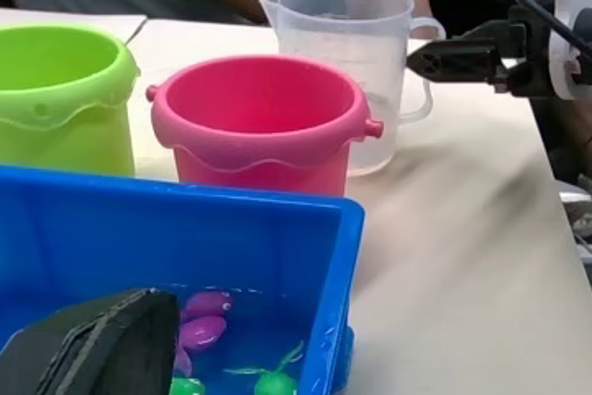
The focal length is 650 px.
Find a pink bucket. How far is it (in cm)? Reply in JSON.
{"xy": [225, 138], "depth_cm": 30.8}
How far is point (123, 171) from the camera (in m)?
0.386
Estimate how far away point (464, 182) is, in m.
0.470
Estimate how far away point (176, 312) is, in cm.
9.2
